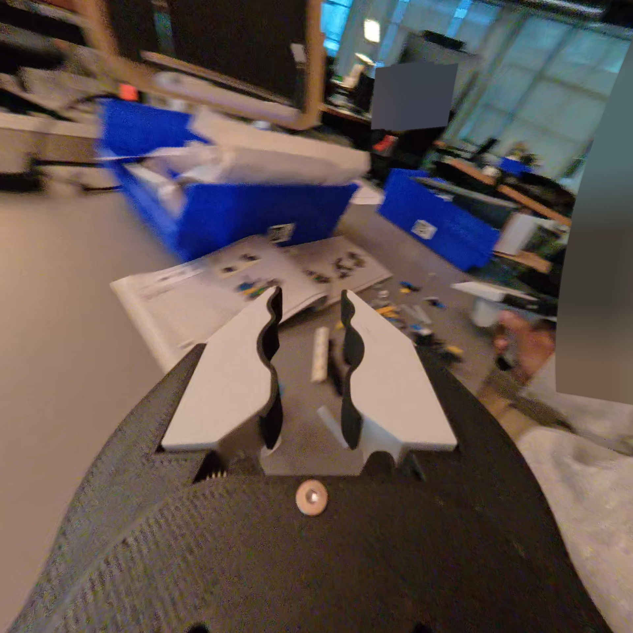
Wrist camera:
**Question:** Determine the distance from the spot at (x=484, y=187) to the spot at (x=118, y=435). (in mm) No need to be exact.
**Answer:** 2017 millimetres.

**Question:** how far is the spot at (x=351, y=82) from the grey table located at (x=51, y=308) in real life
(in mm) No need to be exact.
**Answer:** 5919 millimetres.

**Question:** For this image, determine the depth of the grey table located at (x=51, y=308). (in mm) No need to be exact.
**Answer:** 224 millimetres.

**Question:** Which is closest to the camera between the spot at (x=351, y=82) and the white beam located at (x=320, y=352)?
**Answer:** The white beam located at (x=320, y=352).

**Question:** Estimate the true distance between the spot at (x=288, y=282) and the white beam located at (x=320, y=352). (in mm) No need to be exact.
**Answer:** 94 millimetres.

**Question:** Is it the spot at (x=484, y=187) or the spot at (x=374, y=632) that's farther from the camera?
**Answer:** The spot at (x=484, y=187).

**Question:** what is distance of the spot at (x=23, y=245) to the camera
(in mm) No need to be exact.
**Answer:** 257 millimetres.

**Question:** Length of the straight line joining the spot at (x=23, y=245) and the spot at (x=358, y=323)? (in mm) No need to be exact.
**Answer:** 343 millimetres.

